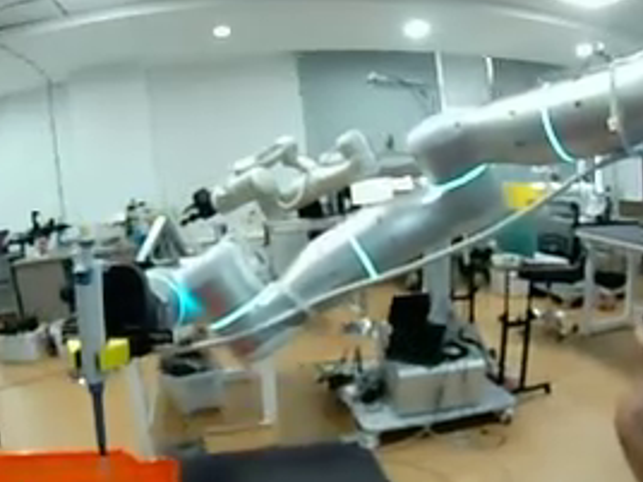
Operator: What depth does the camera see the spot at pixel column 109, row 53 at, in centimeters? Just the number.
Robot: 423.2
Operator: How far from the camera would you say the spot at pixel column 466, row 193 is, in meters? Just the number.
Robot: 0.706
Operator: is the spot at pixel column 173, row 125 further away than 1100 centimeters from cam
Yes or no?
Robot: No.
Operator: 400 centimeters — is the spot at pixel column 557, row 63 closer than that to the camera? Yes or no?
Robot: No.
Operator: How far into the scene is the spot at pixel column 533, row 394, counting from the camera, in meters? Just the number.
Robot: 2.526
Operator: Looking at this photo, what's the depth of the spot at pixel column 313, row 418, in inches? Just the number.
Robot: 95.1
